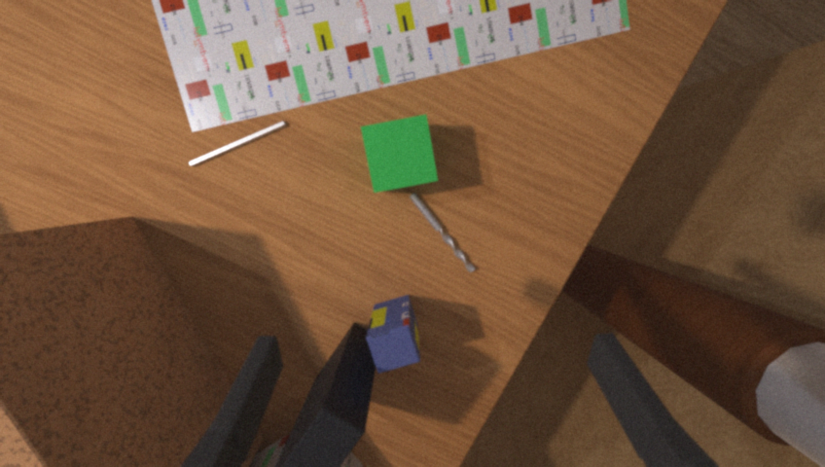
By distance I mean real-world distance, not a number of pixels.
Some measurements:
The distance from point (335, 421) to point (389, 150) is 0.143 m.
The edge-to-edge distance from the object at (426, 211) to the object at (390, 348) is 0.044 m.
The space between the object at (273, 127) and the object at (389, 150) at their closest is 0.054 m.
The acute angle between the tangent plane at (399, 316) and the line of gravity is 0°.
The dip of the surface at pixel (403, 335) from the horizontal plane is 0°.
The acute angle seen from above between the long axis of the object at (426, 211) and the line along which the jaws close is 52°.
